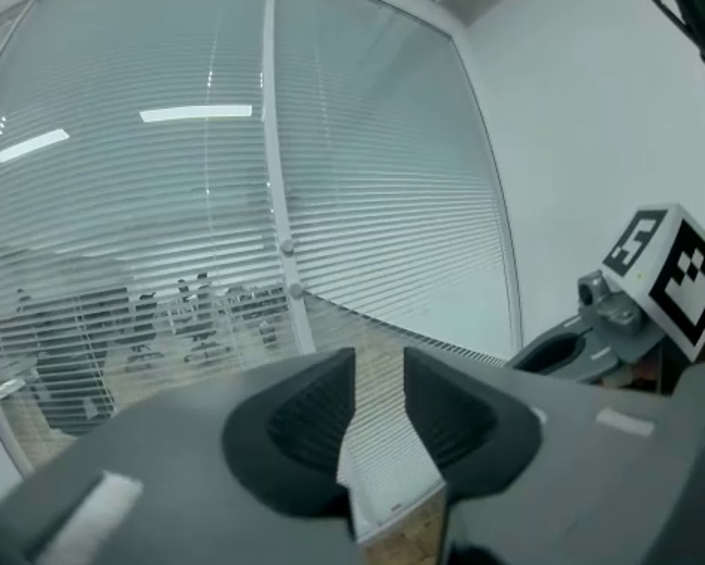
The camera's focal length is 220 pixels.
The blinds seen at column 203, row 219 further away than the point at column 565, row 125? no
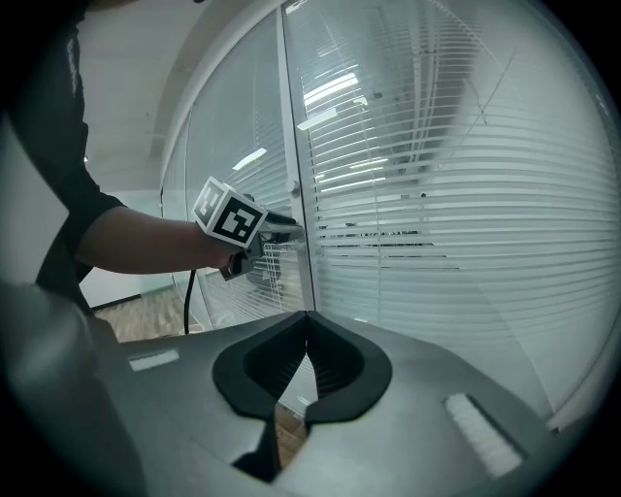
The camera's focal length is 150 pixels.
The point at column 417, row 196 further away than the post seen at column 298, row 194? no
